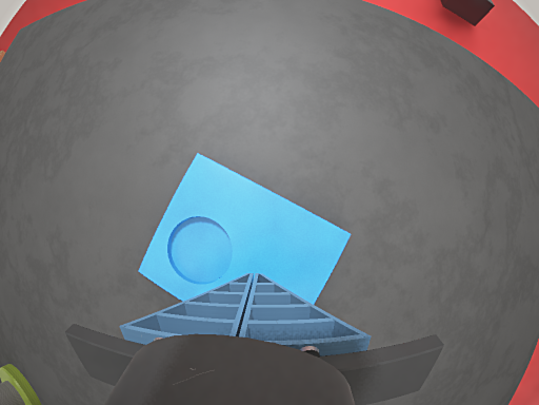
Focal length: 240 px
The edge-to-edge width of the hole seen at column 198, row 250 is 4 cm.
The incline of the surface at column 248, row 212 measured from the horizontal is 0 degrees.
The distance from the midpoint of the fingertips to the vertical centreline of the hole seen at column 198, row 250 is 4 cm.
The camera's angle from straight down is 6 degrees.
